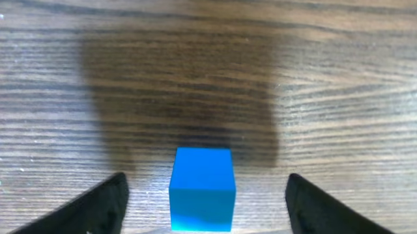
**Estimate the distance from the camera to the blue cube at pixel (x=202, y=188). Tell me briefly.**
0.080 meters or so.

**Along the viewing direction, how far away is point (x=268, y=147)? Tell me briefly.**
Maybe 0.103 meters.

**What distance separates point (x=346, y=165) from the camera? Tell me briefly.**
About 0.109 meters from the camera.

